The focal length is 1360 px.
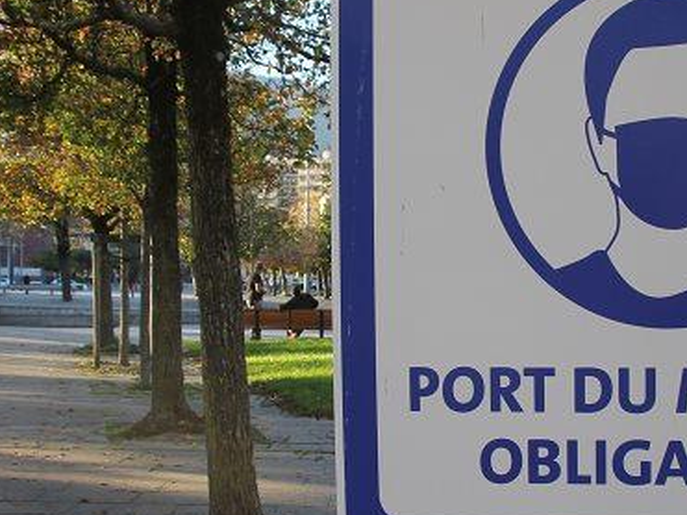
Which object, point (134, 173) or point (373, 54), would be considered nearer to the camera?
point (373, 54)

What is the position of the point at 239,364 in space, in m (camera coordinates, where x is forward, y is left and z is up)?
(8.49, 0.63, -0.66)

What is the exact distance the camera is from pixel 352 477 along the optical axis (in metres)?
1.87

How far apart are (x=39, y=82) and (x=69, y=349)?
1567 centimetres

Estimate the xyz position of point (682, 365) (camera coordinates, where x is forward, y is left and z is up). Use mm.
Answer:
(1733, -440, -141)

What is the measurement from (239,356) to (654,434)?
22.3 ft

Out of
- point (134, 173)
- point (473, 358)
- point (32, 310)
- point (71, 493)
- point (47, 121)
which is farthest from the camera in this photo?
point (32, 310)

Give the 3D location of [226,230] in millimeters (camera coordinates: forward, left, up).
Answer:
(8699, 723, 166)

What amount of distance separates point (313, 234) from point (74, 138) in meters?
56.2

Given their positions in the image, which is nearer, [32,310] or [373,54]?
[373,54]

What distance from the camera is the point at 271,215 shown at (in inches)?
1991

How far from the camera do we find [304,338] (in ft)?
104

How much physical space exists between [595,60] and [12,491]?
9503mm

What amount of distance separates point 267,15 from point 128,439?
15.0 feet

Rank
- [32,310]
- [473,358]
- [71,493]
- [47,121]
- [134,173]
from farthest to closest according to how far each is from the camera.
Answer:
[32,310] > [134,173] > [47,121] > [71,493] > [473,358]

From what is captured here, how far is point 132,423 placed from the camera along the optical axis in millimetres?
15321

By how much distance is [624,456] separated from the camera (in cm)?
175

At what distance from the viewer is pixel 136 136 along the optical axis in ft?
59.4

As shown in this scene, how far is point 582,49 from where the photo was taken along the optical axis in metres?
1.77

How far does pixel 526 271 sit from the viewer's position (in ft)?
5.84

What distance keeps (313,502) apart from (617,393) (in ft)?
28.4

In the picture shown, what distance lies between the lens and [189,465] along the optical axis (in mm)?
12088

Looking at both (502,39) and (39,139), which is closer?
(502,39)
